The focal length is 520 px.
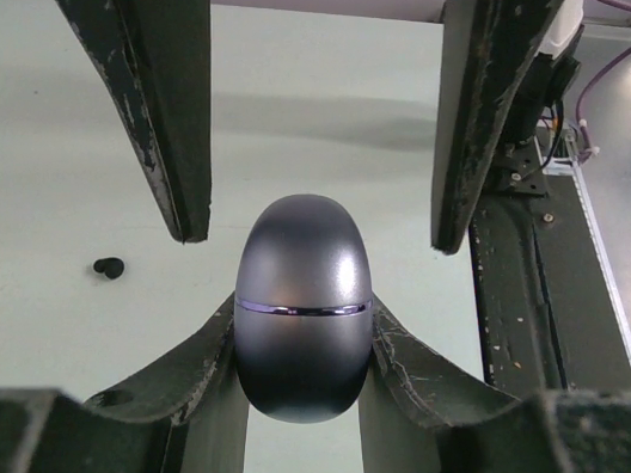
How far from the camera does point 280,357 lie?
0.094 meters

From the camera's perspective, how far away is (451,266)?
1.609 feet

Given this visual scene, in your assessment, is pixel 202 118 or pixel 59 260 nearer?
pixel 202 118

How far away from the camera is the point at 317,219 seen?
0.340 feet

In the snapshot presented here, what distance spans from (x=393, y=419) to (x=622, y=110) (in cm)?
70.6

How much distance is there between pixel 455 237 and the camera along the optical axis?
113mm

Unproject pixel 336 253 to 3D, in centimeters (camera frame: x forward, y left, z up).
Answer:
(10.0, -0.4, -0.3)

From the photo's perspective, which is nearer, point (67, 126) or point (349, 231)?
point (349, 231)

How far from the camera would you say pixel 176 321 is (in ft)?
1.449

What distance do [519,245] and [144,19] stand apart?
0.476 m

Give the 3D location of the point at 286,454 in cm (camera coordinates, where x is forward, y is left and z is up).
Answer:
(37.7, 2.2, -16.1)

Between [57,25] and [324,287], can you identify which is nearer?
[324,287]

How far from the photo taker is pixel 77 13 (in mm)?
89

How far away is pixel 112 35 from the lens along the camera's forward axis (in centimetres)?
9.1

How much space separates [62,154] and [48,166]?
0.072 ft

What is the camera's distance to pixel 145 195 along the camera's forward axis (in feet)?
1.748

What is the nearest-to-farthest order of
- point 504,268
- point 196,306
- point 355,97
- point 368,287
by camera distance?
point 368,287
point 196,306
point 504,268
point 355,97

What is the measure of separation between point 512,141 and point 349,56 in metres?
0.263

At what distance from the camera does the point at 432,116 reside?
0.634 m

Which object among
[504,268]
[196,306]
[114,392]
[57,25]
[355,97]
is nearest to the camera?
[114,392]

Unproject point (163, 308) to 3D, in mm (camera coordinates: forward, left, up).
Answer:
(449, 133, -63)

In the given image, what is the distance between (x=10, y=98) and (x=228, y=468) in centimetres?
66.8

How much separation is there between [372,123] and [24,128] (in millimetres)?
407
